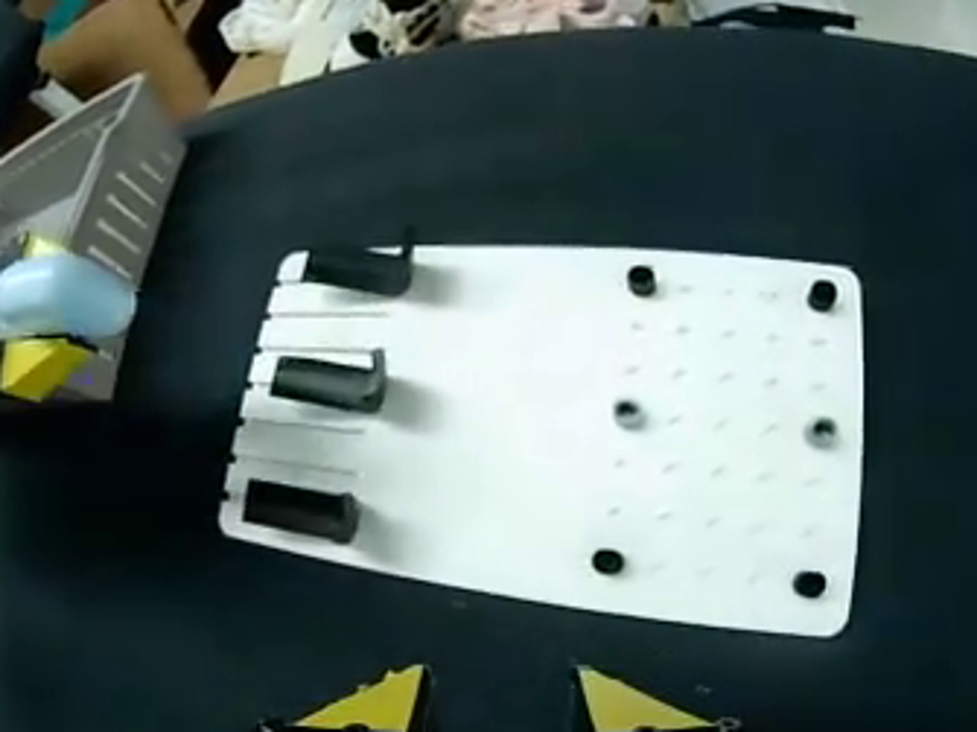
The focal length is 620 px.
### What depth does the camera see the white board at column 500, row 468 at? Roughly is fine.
The depth is 26 centimeters.

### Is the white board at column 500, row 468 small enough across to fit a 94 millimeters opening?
no

